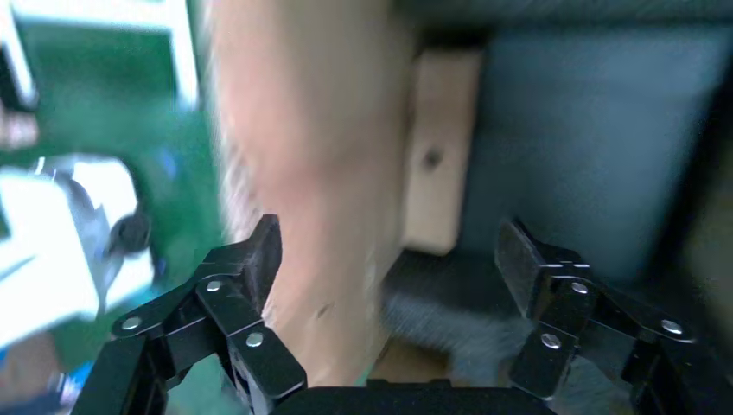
Question: Estimate the camera's range to pixel 544,369. Reply in plain English.
Answer: 79 millimeters.

Question: Estimate the camera's range to pixel 666,392. Reply in plain English.
Answer: 85 millimeters.

Question: Estimate the camera's range to pixel 188,296. Reply in plain English.
Answer: 110 millimeters.

Question: Estimate the camera's range to pixel 203,334. Reply in plain English.
Answer: 105 millimeters.

Question: Estimate the camera's range to pixel 250,358. Reply in plain English.
Answer: 83 millimeters.

Question: Estimate the camera's range to pixel 162,319. Reply in plain English.
Answer: 99 millimeters.

